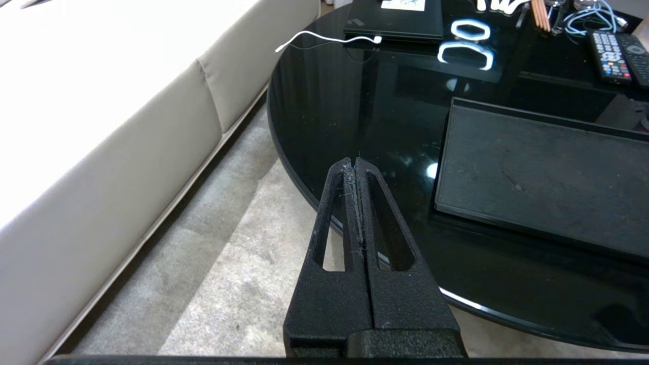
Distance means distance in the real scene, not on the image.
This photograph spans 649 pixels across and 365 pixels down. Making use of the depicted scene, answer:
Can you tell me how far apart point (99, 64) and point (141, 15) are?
0.839ft

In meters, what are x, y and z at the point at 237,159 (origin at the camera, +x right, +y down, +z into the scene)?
(-0.303, -0.097, 1.153)

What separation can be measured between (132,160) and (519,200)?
712mm

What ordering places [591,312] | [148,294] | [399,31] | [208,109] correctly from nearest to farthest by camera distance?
[591,312] < [399,31] < [148,294] < [208,109]

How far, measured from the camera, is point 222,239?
950 mm

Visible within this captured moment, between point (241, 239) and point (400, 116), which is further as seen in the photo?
point (241, 239)

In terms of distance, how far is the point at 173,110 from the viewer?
780mm

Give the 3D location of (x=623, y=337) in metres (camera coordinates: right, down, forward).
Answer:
(0.312, 0.157, 0.345)

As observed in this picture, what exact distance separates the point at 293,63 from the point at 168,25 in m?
0.439

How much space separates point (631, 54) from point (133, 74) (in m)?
1.061

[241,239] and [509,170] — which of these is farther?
[241,239]

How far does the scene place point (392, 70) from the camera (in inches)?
27.06

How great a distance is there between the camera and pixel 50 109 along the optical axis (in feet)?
2.174

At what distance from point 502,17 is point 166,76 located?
839mm

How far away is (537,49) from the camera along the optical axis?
736 millimetres

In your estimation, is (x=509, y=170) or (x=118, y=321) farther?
(x=118, y=321)

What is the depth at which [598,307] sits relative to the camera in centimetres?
36.6

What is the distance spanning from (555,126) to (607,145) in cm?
7.7

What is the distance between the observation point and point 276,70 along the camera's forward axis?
2.285 ft

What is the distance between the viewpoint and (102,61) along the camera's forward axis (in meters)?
0.784

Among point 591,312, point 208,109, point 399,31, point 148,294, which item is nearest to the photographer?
point 591,312

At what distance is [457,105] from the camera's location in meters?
0.594

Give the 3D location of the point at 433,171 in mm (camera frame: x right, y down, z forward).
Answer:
(164, -24, 501)
